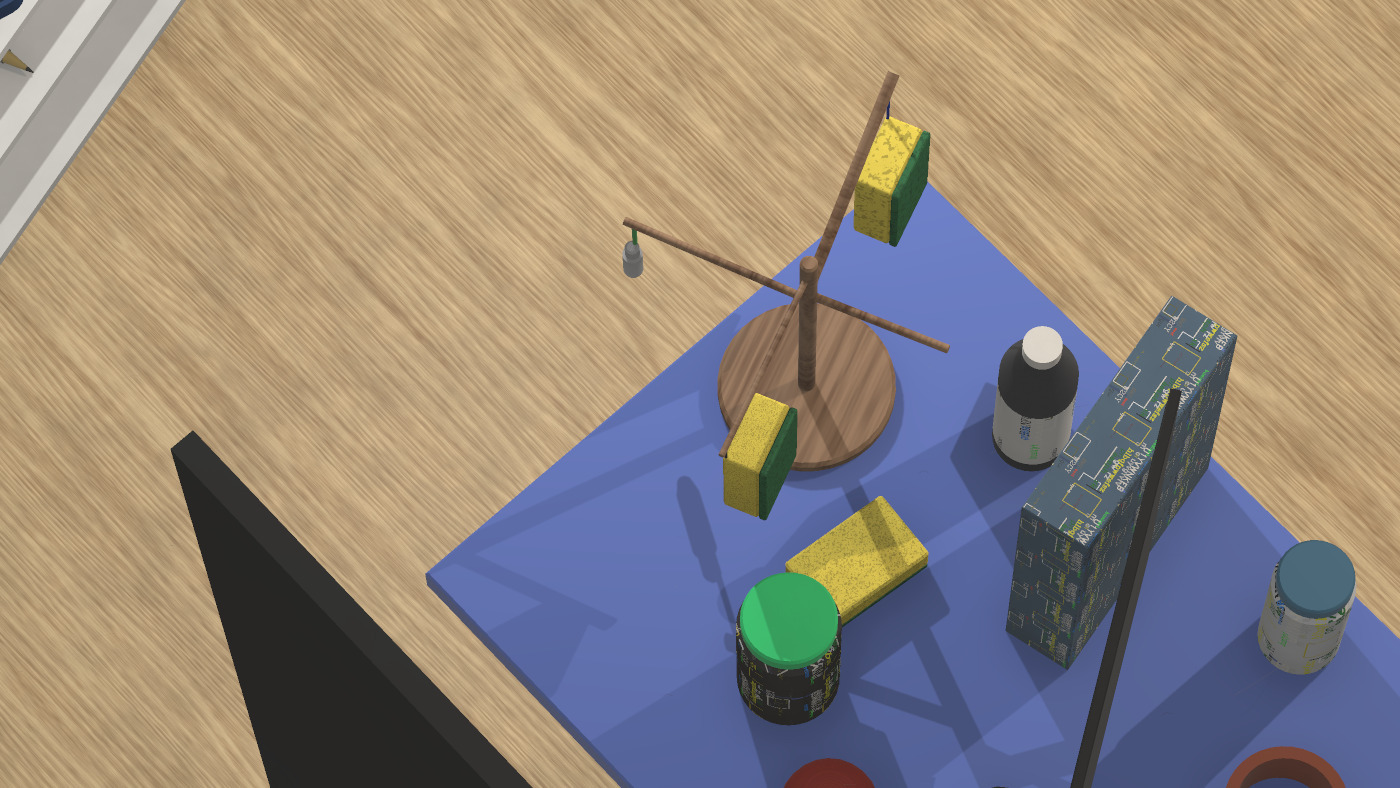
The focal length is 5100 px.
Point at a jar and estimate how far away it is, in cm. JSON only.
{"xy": [788, 649], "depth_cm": 378.0}
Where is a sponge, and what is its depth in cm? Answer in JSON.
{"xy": [862, 558], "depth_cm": 392.6}
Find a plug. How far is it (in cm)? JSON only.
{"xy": [632, 260], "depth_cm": 389.9}
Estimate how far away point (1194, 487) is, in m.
3.973
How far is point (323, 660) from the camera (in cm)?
349.8
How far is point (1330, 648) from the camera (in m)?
3.872
